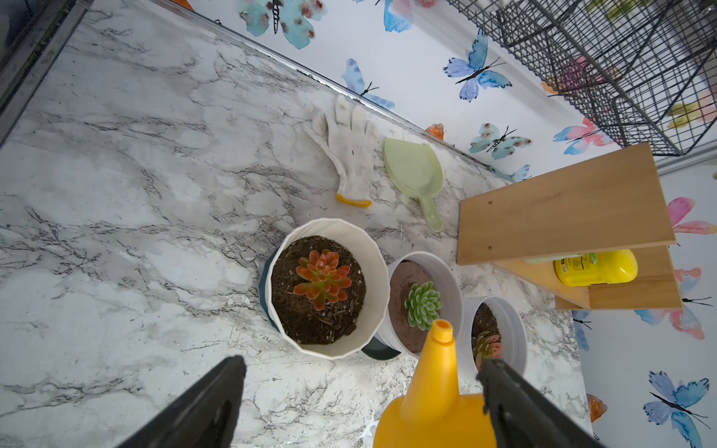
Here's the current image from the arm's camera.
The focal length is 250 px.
- Please tell me the depth of the green scoop seen at x=415, y=170 as seen from the camera. Measure in centimeters.
- 54.5 centimeters
- Is it the case that point x=422, y=301 lies farther from the camera than the white glove seen at x=348, y=155?
- no
- Measure how far the green scoop seen at x=415, y=170 and the white glove seen at x=348, y=155 are from each other. Measure in centimeters.
- 16.2 centimeters
- In this picture, how far from the camera is point x=410, y=115 (centimeters)?
- 59.6 centimeters
- What is the depth value of point x=160, y=273 (centimeters)?
- 30.0 centimeters
- How far is point x=413, y=49 away from point x=257, y=208 (centimeters)?
- 38.3 centimeters
